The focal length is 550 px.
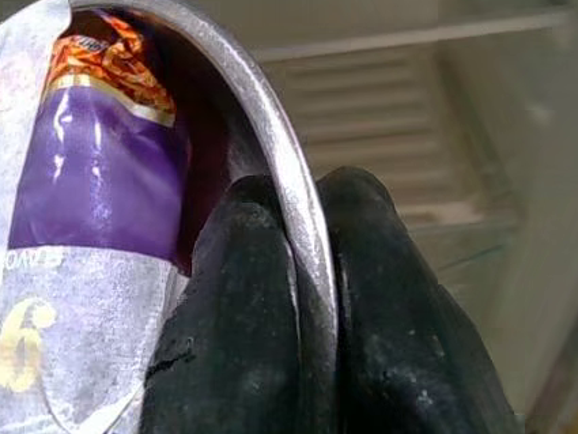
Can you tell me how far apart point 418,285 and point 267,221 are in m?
0.022

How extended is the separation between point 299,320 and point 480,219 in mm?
386

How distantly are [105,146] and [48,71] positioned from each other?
2.3cm

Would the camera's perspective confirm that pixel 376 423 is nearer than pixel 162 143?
Yes

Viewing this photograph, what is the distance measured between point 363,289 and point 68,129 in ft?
0.225

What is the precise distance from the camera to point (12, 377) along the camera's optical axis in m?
0.094

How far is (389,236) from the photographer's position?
72 mm

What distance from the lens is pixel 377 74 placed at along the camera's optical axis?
550 millimetres

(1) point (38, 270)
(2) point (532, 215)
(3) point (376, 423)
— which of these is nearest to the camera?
(3) point (376, 423)

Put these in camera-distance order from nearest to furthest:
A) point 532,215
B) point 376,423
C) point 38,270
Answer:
point 376,423, point 38,270, point 532,215

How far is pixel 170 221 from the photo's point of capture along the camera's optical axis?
10.8 cm

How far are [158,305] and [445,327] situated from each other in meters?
0.055

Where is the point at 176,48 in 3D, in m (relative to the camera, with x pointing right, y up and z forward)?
(-0.024, 0.036, 0.115)

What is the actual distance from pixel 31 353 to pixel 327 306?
5.6 centimetres

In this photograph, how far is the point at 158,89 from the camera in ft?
0.373

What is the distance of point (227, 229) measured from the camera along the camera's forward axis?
0.077 metres

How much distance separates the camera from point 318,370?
0.222 ft

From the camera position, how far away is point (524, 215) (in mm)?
410

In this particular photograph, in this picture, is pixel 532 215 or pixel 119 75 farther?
pixel 532 215

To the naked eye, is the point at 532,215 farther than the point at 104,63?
Yes

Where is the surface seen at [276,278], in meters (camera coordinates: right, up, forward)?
(-0.002, -0.007, 0.067)

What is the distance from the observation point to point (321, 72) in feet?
1.831

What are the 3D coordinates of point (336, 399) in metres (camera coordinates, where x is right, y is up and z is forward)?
(0.006, -0.021, 0.067)
